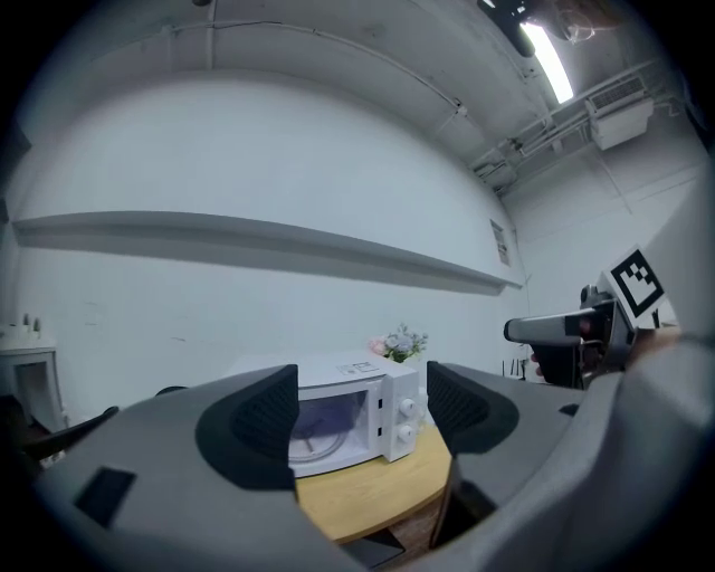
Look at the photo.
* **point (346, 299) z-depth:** 84.9cm.
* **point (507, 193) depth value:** 203.6cm.
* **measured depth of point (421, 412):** 43.4cm.
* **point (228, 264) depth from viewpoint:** 63.8cm.
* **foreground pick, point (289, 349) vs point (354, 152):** Point (289, 349).
